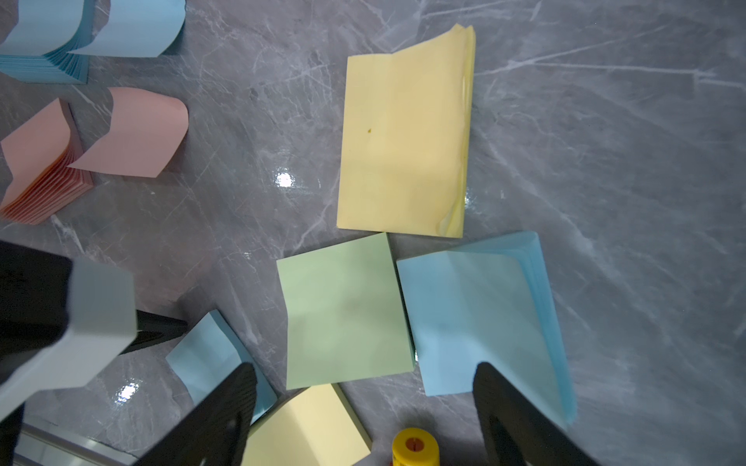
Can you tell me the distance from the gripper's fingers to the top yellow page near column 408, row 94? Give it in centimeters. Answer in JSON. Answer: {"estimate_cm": 13.9}
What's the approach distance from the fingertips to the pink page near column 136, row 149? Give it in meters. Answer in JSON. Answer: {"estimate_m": 0.149}
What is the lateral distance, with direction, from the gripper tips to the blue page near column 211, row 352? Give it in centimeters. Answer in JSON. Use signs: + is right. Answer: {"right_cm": -11.4}
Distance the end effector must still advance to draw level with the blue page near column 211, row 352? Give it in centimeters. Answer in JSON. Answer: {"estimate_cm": 6.9}
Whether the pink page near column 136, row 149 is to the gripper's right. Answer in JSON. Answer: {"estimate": false}
